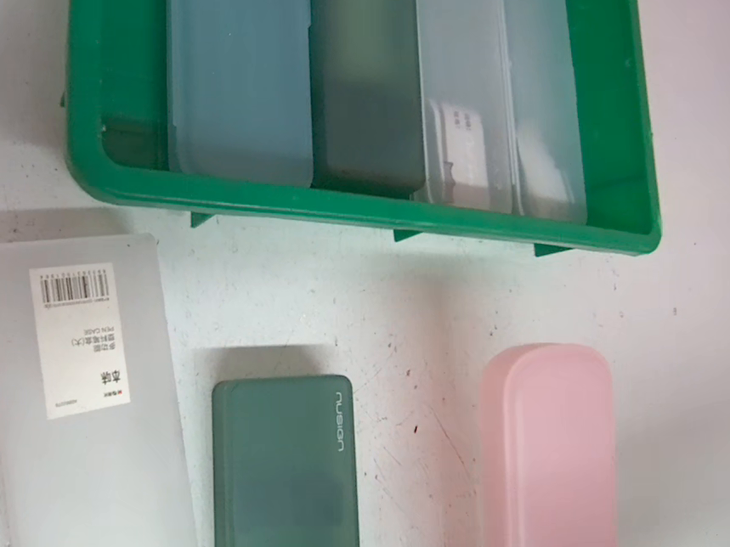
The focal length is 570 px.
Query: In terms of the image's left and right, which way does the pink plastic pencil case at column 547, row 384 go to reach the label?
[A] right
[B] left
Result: B
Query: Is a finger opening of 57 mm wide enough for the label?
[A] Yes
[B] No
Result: A
